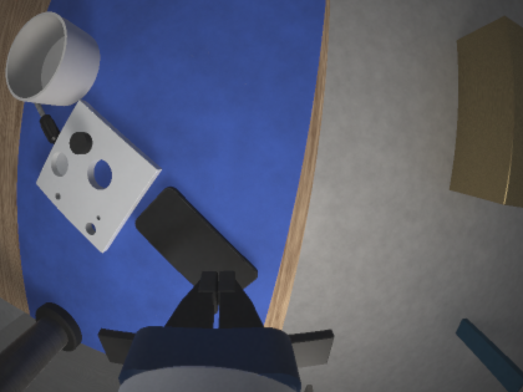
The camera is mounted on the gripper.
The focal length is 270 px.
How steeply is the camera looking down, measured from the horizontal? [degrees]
80°
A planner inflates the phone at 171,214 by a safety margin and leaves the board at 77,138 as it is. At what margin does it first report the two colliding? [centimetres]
1cm
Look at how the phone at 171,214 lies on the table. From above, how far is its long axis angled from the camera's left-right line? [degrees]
46°
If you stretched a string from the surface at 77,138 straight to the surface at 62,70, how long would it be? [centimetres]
8cm
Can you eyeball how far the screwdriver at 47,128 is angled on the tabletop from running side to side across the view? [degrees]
54°
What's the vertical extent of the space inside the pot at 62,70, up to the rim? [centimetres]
6cm
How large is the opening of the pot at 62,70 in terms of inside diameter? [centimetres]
10cm
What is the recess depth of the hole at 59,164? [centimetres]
1cm
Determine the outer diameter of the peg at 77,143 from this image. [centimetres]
3cm
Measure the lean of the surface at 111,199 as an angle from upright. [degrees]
90°
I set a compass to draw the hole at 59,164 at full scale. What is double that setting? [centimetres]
3cm
